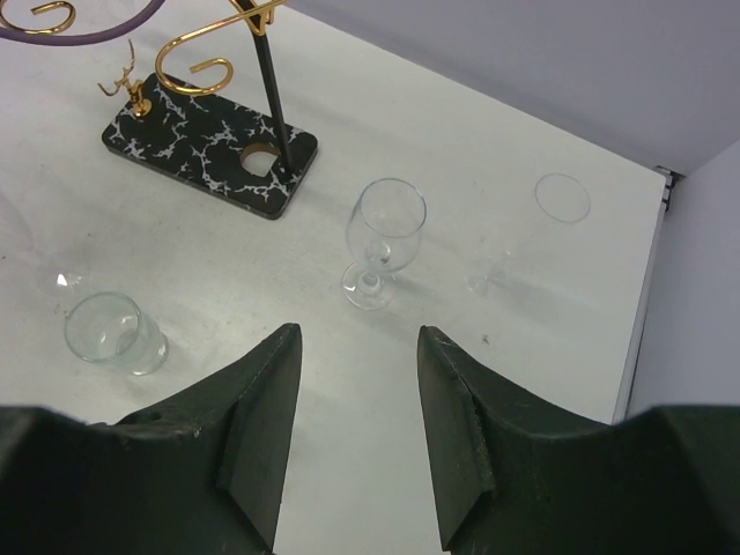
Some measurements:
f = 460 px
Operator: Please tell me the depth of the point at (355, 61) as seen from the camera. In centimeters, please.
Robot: 71.6 cm.
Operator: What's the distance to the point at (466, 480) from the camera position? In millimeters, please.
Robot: 79 mm.
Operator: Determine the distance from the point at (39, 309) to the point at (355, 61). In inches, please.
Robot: 22.0 in.
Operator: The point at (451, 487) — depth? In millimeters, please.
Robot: 92 mm.
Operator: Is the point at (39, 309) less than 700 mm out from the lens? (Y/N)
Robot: Y.
